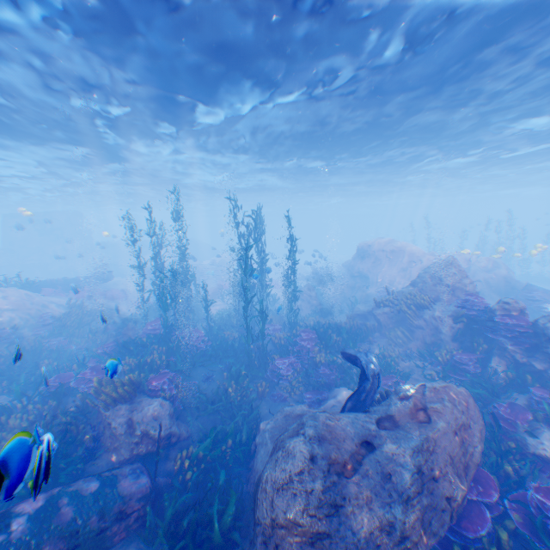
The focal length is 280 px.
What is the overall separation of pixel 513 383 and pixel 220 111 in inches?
671

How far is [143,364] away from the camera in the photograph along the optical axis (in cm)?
1148

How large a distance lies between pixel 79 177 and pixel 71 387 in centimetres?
2379

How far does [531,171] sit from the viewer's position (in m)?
32.6

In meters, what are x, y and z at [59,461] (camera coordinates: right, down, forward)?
(-5.75, 4.99, 7.34)

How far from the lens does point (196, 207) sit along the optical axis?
54.9 meters

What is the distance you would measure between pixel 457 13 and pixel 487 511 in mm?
13543

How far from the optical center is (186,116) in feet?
48.6

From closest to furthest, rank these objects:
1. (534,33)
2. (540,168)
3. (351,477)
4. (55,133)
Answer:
(351,477), (534,33), (55,133), (540,168)

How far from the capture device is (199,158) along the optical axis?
73.6 ft

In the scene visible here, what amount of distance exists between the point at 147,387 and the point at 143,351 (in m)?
3.11

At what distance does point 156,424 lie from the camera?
8.06m

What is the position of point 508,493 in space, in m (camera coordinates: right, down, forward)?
(5.39, 5.05, 6.35)

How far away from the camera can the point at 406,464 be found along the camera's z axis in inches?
215

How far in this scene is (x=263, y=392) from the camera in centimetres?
1157

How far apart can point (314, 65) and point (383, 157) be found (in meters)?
15.8

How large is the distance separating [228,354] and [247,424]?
3953mm

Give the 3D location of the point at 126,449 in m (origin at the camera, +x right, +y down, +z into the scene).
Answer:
(-4.15, 4.87, 7.70)

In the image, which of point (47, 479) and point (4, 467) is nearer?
point (4, 467)

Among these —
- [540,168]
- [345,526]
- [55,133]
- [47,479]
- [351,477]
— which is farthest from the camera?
[540,168]

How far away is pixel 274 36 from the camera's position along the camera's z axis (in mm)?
9188

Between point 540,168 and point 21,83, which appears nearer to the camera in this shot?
point 21,83

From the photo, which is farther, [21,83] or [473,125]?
[473,125]
